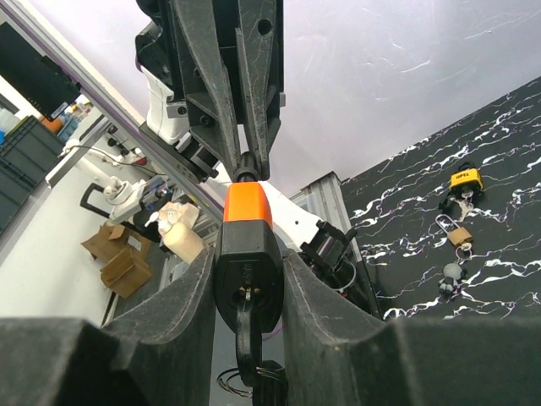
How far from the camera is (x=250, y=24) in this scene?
7.57 inches

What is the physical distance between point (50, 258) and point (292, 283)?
106.25 inches

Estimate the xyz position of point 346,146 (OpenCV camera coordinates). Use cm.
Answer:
(17.9, -13.4, 88.4)

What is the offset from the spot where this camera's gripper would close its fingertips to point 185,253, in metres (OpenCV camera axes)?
(-0.215, 0.117, 0.830)

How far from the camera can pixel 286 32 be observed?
71.7 centimetres

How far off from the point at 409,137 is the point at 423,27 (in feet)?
0.760

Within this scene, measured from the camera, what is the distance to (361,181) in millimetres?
860

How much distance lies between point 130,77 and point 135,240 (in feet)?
7.336

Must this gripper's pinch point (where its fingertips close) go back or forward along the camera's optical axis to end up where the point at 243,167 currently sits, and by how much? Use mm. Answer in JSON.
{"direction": "forward", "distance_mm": 25}

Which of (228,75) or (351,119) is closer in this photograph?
(228,75)

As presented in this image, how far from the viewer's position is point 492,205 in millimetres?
630

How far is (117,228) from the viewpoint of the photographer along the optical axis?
2.637 m

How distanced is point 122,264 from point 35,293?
0.570 meters

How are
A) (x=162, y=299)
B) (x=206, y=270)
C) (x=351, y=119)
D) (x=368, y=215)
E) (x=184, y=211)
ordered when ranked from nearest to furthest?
(x=162, y=299) → (x=206, y=270) → (x=368, y=215) → (x=351, y=119) → (x=184, y=211)

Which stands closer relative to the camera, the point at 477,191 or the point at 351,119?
the point at 477,191

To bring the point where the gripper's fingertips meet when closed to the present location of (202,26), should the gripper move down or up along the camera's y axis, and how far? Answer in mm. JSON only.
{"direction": "up", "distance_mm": 111}

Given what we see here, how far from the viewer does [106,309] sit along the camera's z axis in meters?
2.572

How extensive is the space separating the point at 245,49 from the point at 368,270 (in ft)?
1.874

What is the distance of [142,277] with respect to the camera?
8.491ft

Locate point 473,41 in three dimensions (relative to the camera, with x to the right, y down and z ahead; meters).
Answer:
(0.404, -0.321, 0.744)

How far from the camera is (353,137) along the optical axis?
2.852 ft

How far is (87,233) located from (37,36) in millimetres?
2360

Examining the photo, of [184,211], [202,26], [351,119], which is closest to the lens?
[202,26]

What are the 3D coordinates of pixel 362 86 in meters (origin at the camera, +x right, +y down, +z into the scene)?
(0.196, -0.249, 0.795)

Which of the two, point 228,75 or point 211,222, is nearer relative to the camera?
point 228,75

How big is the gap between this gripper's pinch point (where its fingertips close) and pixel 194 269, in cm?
3.6

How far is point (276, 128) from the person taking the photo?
231 mm
